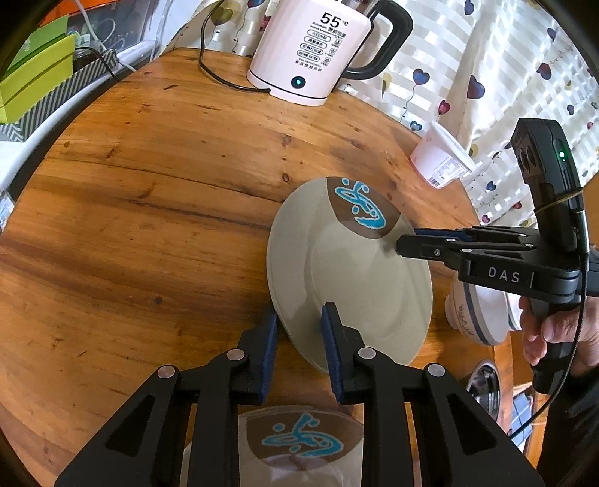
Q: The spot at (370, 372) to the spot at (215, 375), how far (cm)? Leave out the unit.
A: 5.3
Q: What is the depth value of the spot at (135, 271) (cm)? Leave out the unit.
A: 12.4
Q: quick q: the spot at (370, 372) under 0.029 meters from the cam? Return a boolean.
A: False
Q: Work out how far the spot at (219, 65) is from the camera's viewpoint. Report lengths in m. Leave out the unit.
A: 0.284
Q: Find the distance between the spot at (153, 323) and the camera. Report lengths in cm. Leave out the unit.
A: 11.7
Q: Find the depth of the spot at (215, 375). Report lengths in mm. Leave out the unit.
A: 65
